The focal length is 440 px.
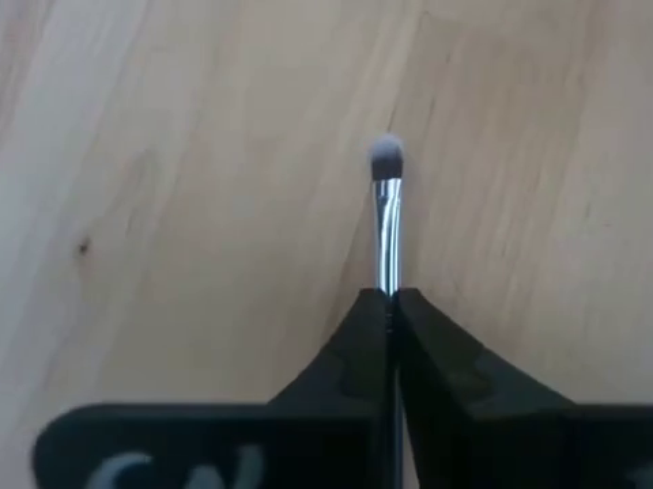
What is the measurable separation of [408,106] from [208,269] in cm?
4.5

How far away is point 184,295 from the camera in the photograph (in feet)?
0.258

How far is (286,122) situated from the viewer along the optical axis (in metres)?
0.076

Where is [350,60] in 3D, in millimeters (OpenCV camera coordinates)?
(4, -32, 76)

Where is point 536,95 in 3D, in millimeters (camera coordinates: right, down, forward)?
(37, -26, 76)

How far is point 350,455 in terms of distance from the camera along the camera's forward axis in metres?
0.036

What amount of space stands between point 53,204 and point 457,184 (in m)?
0.071

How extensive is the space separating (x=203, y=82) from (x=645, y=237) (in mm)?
83

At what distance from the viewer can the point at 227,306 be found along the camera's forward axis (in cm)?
7.8

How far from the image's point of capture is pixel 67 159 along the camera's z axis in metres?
0.078

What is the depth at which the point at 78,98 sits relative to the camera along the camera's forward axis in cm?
7.7

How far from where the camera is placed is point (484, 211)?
0.253ft

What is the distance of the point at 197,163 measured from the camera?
0.077m

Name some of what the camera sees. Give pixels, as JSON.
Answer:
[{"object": "silver ferrule", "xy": [385, 272]}]

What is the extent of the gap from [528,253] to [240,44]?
0.062 meters
